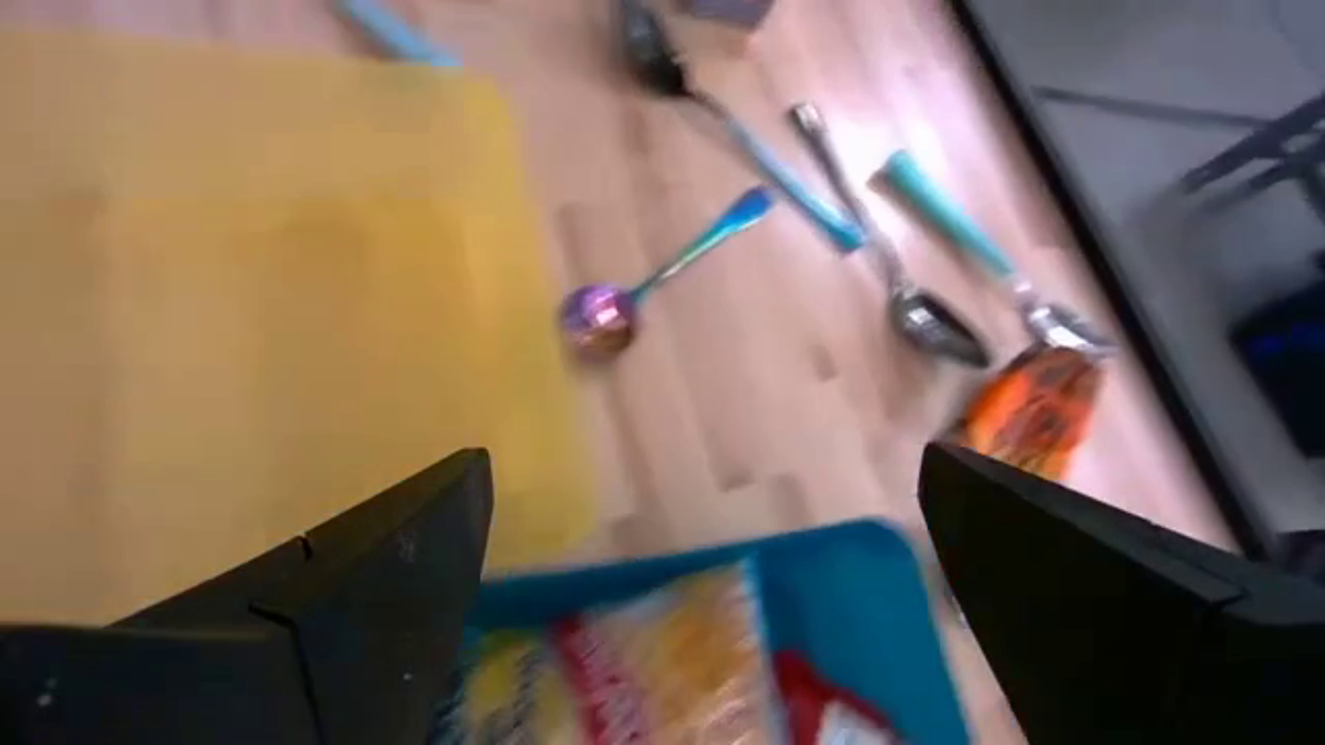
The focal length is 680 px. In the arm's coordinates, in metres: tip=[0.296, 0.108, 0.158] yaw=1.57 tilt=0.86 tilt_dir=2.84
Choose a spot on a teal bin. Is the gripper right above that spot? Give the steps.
Teal bin: at (849, 617)
Spot straight below the gripper: (575, 579)
Gap right in the image ≈ 0.119 m
Gap up in the image ≈ -0.004 m
Image right, in the arm's axes = (cos(yaw), sin(yaw)) = (cos(1.57), sin(1.57)) = (0.001, 1.000)
Image up, in the arm's axes = (-sin(yaw), cos(yaw)) = (-1.000, 0.001)
Move = gap right × image right + gap up × image up = 0.119 × (0.001, 1.000) + (-0.004) × (-1.000, 0.001) = (0.004, 0.119) m
Goal = tip + move = (0.296, 0.108) + (0.004, 0.119) = (0.300, 0.227) m
Length of the move = √(0.004² + 0.119²) = 0.119 m
Lined up (within 0.02 m)? 0.119 ≥ 0.02, so no
